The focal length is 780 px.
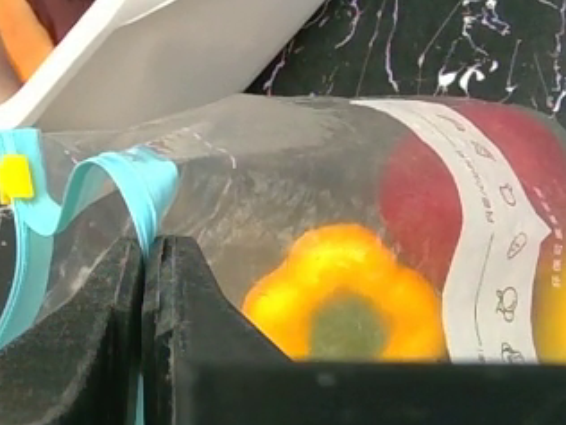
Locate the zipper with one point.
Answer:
[156,205]

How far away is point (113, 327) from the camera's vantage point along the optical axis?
0.100m

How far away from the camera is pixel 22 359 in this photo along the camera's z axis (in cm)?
8.5

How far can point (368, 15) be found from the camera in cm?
45.3

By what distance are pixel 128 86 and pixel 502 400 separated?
14.87 inches

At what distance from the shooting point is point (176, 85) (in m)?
0.420

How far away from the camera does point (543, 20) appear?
0.402 metres

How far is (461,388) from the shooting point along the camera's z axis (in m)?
0.036

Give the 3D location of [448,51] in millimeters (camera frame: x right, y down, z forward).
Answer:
(86, -86, 422)

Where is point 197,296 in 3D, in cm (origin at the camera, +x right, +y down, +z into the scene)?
(-1.2, 1.2, 11.1)

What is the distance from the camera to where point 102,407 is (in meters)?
0.086

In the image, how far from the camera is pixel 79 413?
2.75 inches
